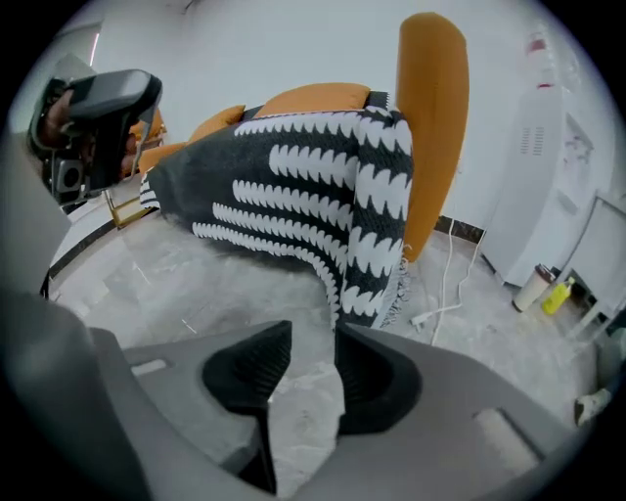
<question>From the camera, how far is the plug at [421, 319] (centimeters)? No need to be exact.</question>
<answer>29</answer>
<question>What is the distance between the camera and point [398, 133] (centimeters)? No need to be exact.</question>
<answer>11</answer>
<question>Estimate the real-world distance between the plug at [421, 319] and point [302, 340]. I need it in centimeters. No need to be exact.</question>
<answer>28</answer>
<question>Which has more distance from the camera: point [205, 297] or point [277, 205]?</question>
<answer>point [205, 297]</answer>
<question>How far is it from point [237, 251] over to point [398, 133] (centimeters)? No need to be exact.</question>
<answer>51</answer>
<question>Checking: how far is point [277, 205] from point [205, 297] (centimeters)? No need to be exact.</question>
<answer>29</answer>
